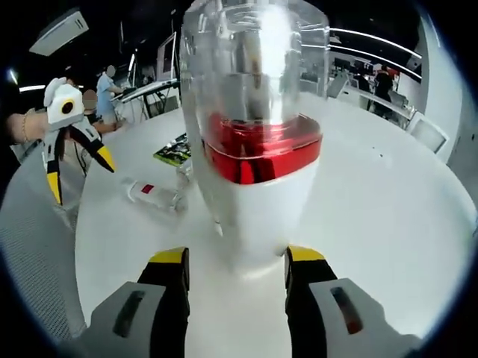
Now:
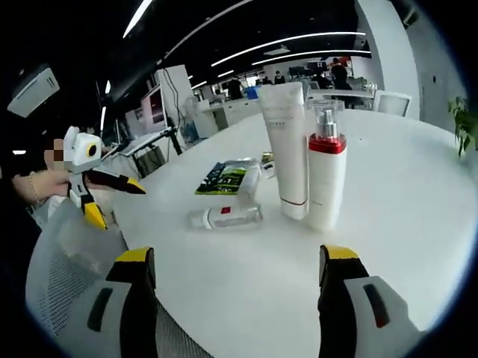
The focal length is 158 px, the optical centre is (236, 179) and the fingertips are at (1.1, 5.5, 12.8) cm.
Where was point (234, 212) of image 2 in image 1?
[151, 196]
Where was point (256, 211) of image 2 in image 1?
[174, 202]
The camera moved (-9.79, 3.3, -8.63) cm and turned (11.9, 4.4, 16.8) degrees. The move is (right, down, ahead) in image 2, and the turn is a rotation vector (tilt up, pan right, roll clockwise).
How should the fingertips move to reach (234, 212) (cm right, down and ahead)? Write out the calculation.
Same point in image 1: (151, 196)
Lens distortion: too large to triangulate
Estimated depth ≈ 23.8 cm
Right of the camera = (x − centre x) × depth ÷ focal length = (234 − 236) × 23.8 ÷ 158 = -0.3 cm
Down from the camera = (y − centre y) × depth ÷ focal length = (212 − 179) × 23.8 ÷ 158 = 5.0 cm
From the fingertips = (right, down, depth) − fingertips = (-0.3, 5.0, 23.8) − (1.1, 5.5, 12.8) = (-1.4, -0.5, 11.0) cm
If I closed now, would that point be between the fingertips? no
